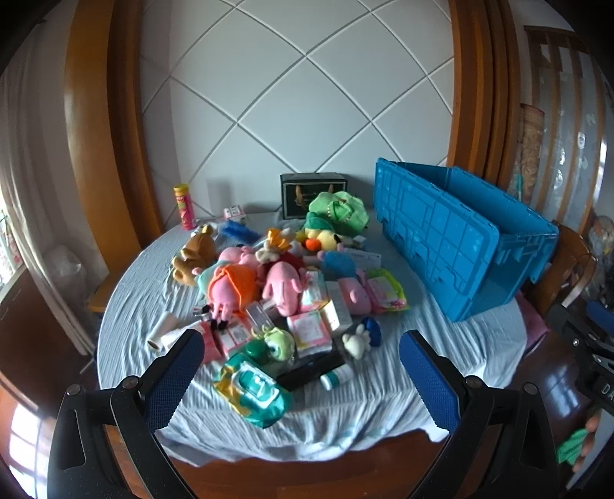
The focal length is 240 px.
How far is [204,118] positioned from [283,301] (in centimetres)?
87.2

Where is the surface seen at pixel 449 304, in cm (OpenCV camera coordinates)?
(39.4, 11.4, 54.3)

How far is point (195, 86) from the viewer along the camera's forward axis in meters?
0.73

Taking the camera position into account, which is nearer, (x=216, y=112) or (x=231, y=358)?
(x=231, y=358)

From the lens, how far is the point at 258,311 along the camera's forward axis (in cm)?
50.2

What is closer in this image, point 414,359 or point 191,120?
point 414,359

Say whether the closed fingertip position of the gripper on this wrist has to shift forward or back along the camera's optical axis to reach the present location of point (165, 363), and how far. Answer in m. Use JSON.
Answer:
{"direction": "back", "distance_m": 0.054}

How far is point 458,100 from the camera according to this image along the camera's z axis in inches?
29.66

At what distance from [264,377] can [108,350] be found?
464 mm

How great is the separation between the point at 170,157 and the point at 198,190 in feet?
0.72

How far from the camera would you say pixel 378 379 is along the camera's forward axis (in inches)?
17.08

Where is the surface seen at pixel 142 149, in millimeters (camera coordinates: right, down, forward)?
(-703, -496, 775)

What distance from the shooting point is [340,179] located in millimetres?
951

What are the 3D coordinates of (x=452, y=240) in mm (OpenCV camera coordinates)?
(341, -49, 461)

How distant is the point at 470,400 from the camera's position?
0.06 meters

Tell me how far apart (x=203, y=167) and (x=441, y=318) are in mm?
1097

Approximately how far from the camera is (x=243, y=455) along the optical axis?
1.911 ft

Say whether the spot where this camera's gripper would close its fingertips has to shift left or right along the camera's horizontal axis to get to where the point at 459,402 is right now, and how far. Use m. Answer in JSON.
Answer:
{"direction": "right", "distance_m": 0.053}

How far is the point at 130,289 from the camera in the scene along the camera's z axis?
0.65 m

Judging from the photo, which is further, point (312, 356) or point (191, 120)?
point (191, 120)

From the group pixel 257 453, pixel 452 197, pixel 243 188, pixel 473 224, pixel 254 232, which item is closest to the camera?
pixel 473 224

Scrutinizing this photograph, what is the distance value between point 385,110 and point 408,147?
0.22m

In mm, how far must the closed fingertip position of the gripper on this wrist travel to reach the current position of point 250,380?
343

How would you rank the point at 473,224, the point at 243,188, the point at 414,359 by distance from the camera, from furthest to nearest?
the point at 243,188, the point at 473,224, the point at 414,359

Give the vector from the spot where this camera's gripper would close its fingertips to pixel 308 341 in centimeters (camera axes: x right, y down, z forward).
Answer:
(1.1, 12.5, 32.7)

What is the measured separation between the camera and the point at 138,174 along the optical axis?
815mm

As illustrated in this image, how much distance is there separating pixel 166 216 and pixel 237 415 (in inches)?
40.98
